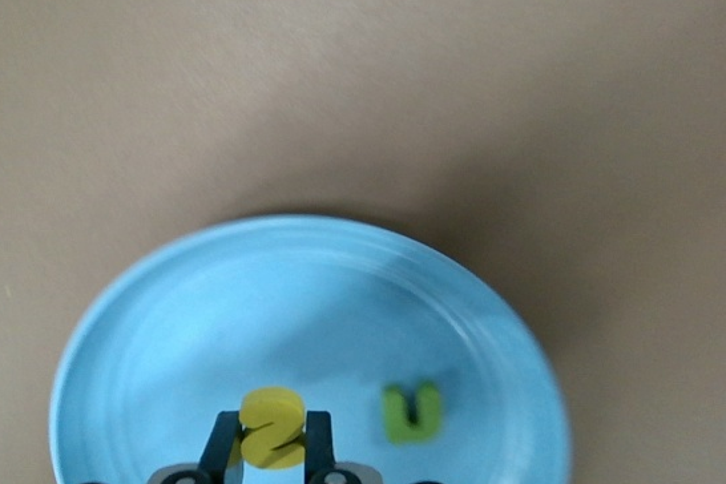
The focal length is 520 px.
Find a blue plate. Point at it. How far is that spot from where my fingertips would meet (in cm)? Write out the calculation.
Where the fingertips would meet: at (272, 441), depth ≈ 16.4 cm
Blue plate: at (334, 310), depth ≈ 20.1 cm
Forward = object depth − fingertip depth = 20.1 − 16.4 = 3.7 cm
Right of the fingertips ≈ 2.2 cm
Down from the fingertips ≈ -3.7 cm
Distance = √(forward² + right² + down²) = √(3.7² + 2.2² + (-3.7)²) = 5.7 cm
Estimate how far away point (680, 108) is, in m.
0.179
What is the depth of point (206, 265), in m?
0.193
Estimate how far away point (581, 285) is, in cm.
19.6
